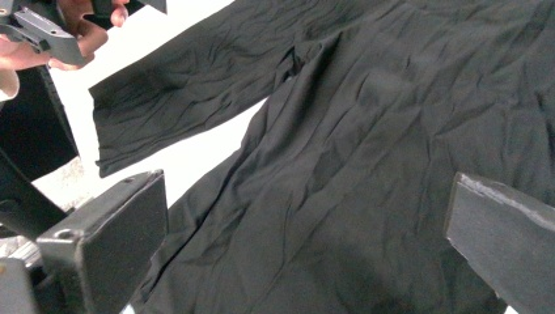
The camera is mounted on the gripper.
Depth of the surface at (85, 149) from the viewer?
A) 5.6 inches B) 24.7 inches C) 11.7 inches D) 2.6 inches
C

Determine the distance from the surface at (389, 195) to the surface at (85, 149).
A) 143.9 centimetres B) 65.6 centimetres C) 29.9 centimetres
C

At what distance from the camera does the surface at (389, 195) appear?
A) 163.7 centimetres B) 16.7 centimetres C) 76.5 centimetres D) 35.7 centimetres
B

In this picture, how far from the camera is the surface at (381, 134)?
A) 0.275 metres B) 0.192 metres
B

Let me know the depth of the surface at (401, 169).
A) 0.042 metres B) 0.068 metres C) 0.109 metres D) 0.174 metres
D

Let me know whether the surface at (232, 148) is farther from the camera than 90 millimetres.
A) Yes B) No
A

